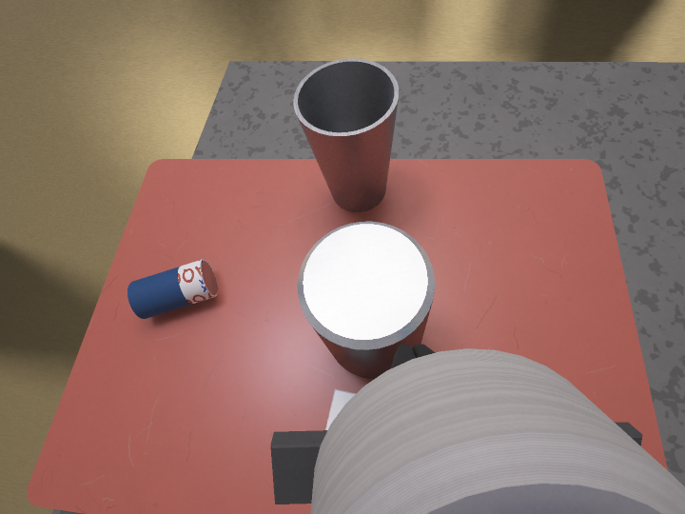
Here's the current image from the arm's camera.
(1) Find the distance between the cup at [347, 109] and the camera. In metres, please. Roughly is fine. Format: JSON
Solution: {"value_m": 0.31}
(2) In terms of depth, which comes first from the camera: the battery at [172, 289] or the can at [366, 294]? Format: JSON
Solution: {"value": "can"}
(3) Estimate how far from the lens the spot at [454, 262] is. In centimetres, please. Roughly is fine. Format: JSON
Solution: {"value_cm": 32}
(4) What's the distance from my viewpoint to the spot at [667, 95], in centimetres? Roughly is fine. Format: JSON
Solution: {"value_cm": 37}
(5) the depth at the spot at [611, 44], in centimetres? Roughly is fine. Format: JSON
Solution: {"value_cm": 151}
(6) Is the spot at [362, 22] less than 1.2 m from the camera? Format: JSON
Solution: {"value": false}
